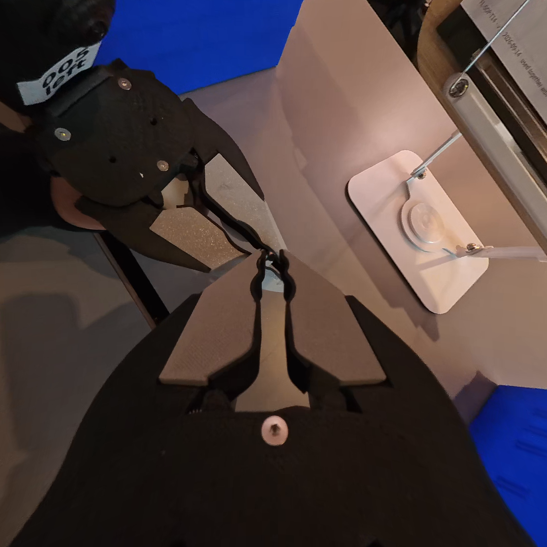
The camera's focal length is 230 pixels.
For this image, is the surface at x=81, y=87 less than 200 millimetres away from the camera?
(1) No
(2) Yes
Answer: 2
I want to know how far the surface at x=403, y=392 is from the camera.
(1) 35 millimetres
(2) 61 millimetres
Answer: 2
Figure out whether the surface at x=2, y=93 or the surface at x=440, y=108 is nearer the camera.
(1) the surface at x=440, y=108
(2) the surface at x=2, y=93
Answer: 2
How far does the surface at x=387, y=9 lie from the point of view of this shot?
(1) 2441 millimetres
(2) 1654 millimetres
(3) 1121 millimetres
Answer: 2
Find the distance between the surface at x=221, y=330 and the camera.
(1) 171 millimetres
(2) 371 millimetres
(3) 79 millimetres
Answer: 3
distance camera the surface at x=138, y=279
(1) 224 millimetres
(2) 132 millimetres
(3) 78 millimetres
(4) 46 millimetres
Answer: 1
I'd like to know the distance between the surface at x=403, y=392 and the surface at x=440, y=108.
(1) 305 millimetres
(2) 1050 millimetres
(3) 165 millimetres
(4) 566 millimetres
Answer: 4
